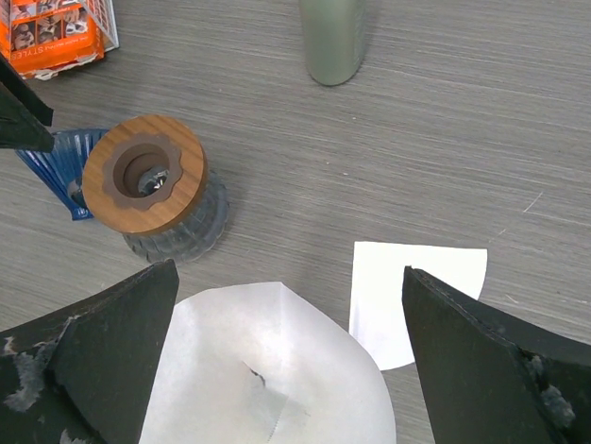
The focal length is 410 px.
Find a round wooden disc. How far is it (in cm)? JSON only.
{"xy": [129, 221], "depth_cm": 30.6}
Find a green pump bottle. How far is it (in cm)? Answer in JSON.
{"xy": [335, 65], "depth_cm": 41.0}
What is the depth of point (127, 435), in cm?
11.0
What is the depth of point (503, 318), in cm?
9.6
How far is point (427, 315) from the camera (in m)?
0.123
